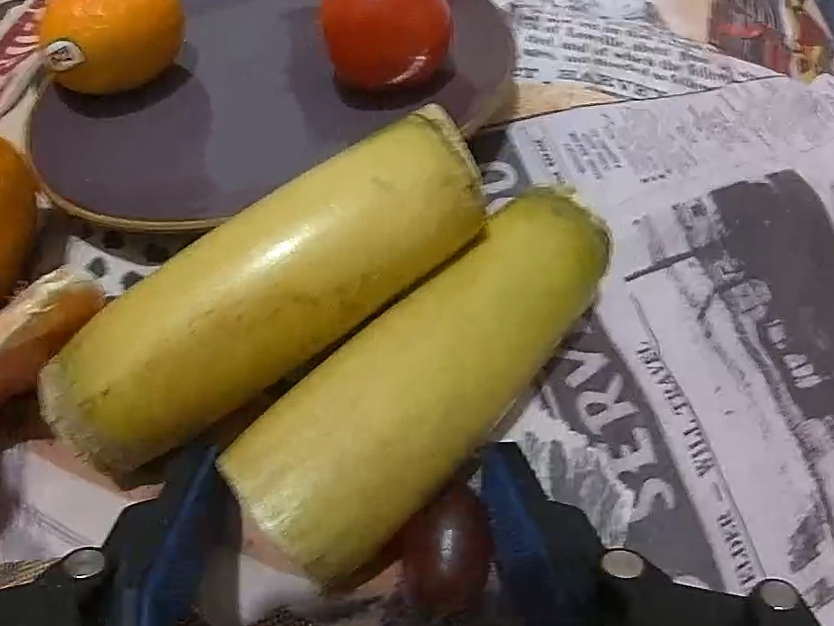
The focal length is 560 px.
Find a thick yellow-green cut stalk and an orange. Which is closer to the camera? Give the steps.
Thick yellow-green cut stalk: pixel (372, 432), depth ≈ 10.1 cm
Orange: pixel (110, 32), depth ≈ 17.8 cm
Compare the depths: 10.1 < 17.8
Answer: thick yellow-green cut stalk
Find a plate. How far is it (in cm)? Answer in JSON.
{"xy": [252, 105], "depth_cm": 20.0}
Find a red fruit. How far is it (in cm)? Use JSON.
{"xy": [382, 15], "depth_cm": 16.5}
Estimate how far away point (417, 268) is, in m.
0.119
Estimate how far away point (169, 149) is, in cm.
18.9
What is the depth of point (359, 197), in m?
0.115
